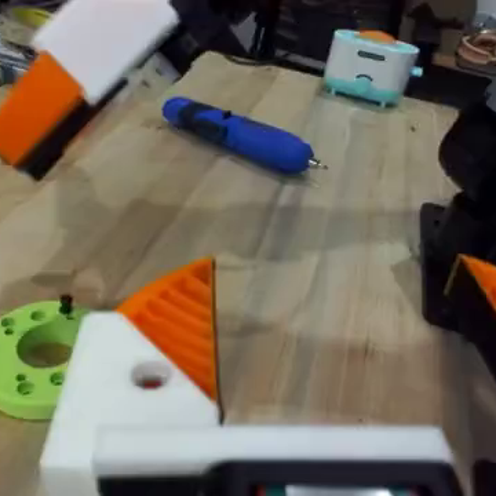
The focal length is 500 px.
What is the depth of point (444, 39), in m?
1.485
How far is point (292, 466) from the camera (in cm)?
9.7
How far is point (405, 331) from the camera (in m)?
0.412
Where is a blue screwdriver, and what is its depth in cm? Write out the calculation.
Location: (269, 145)
Edge pixels: (163, 112), (324, 165)
Size in pixels = √((324 − 163)² + (165 − 112)²) = 169 px
Real size ≈ 21.5 cm
Depth = focal length × real size / size in pixels = 500 × 21.5 / 169 = 63.6 cm
